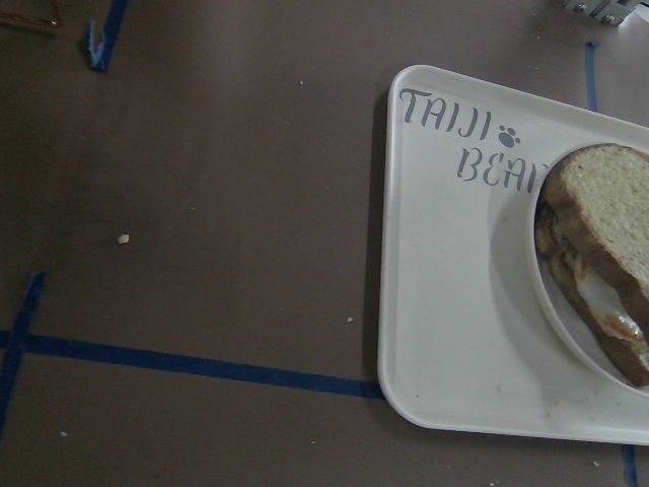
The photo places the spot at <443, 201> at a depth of 34.7 centimeters.
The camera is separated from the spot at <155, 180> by 29.6 centimeters.
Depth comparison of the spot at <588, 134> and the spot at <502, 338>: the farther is the spot at <588, 134>.
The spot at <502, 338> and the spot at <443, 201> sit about 10.5 centimeters from each other.
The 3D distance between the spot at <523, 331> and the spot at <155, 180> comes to 27.1 centimeters.
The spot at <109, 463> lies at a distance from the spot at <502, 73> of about 40.3 centimeters.
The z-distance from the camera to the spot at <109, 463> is 24.8 centimeters.
